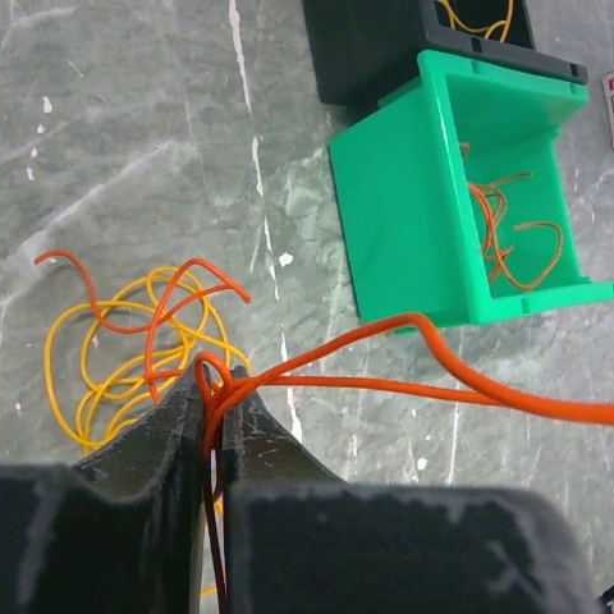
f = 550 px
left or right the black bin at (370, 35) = right
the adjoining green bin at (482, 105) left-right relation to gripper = right
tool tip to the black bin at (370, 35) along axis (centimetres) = 18.8
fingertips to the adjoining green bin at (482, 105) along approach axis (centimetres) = 18.0
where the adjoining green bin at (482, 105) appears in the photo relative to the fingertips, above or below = above
